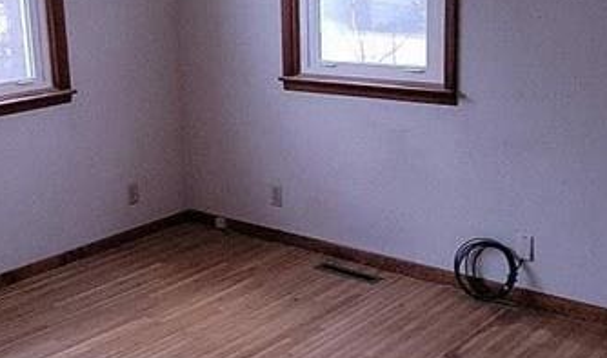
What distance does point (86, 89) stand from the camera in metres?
4.50

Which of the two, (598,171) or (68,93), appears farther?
(68,93)

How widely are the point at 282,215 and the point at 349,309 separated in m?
0.97

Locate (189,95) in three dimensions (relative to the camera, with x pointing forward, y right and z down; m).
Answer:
(5.00, -0.64, -0.47)

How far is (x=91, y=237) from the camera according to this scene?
15.3ft

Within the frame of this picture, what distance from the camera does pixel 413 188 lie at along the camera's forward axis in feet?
13.8

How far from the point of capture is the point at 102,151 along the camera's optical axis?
4.64 m

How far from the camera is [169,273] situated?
4.40 m

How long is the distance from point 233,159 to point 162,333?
56.3 inches

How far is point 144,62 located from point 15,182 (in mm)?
1009

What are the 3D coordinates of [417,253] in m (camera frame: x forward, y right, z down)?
(4.28, 0.53, 0.35)

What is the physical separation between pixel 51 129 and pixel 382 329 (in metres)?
1.89

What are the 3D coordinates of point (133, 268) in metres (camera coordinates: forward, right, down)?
(4.48, -0.86, 0.45)

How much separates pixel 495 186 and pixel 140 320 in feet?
5.35

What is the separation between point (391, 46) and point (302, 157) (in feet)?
2.51

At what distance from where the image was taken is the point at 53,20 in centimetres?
427

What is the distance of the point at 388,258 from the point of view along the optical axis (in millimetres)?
4386

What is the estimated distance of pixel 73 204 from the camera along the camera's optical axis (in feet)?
14.9

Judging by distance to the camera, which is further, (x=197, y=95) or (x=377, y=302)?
(x=197, y=95)

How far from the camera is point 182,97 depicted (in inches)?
198
